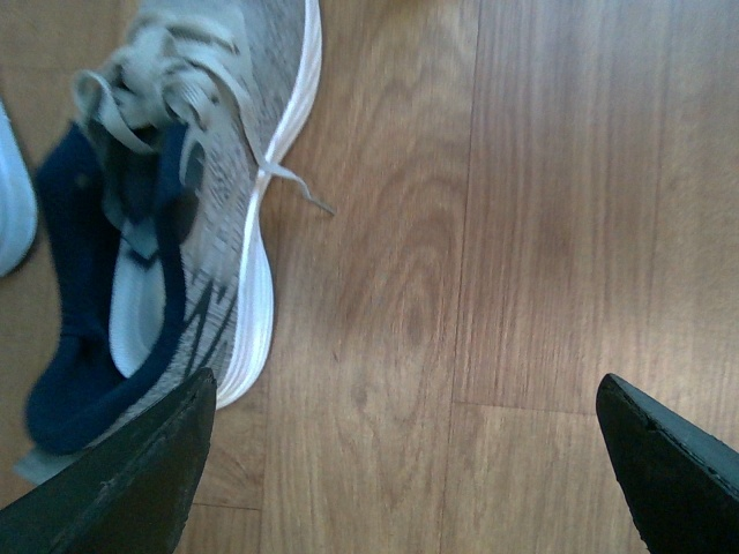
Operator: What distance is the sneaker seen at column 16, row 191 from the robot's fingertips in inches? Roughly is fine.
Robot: 11
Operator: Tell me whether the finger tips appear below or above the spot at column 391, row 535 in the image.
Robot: above
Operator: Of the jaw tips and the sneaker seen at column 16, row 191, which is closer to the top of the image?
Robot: the sneaker seen at column 16, row 191
